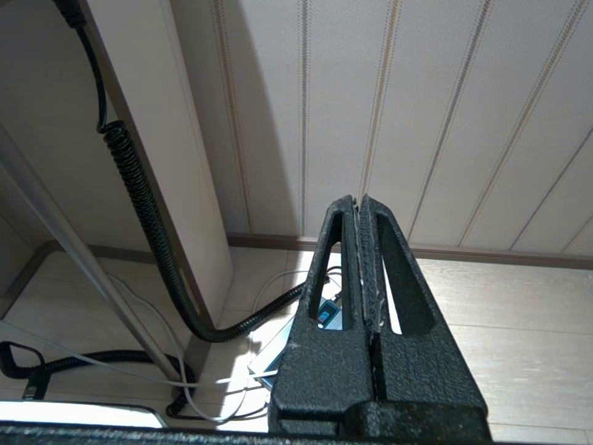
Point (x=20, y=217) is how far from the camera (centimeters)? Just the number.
88.3
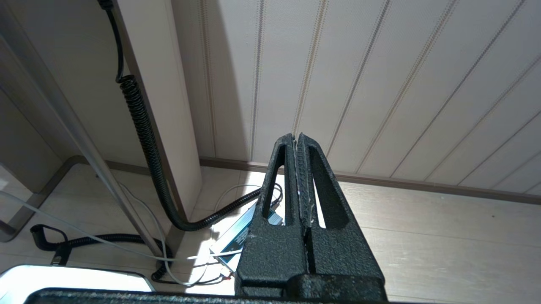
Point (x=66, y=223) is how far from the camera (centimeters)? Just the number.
74.8
